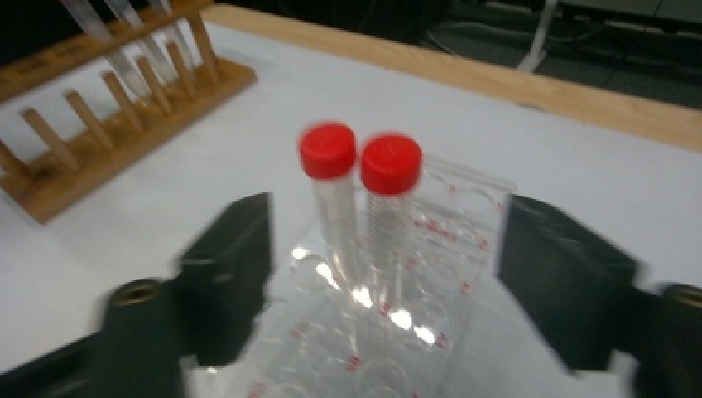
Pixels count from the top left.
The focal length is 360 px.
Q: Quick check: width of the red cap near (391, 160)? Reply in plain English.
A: The red cap near (391, 160) is approximately 0.7 in in width.
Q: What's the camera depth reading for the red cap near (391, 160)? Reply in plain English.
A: The z-distance from the camera to the red cap near (391, 160) is 4.5 in.
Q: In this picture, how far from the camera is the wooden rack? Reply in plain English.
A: In this image, the depth of the wooden rack is roughly 11.4 in.
